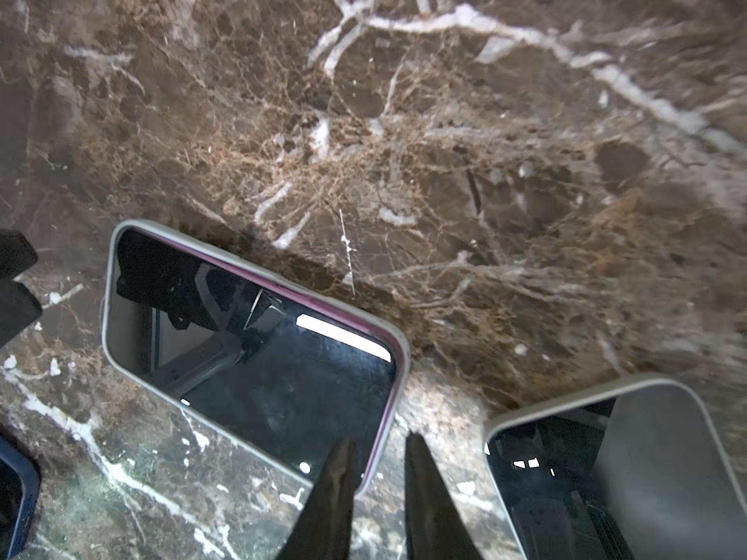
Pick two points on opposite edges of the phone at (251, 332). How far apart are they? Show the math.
Actual span ≈ 7.8 cm
Opposite edges: (211, 426), (277, 274)
Span in pixels = √((277 - 211)² + (426 - 274)²) = 166 px
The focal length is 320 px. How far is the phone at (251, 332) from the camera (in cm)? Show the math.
Distance from the camera = focal length · actual span / span in pixels = 320 · 7.8 / 166 = 15.0 cm
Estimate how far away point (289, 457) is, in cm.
14.1
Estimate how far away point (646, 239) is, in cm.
11.0
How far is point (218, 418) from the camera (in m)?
0.15
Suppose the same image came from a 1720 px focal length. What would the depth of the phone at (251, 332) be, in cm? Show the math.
Distance from the camera = focal length · actual span / span in pixels = 1720 · 7.8 / 166 = 80.8 cm
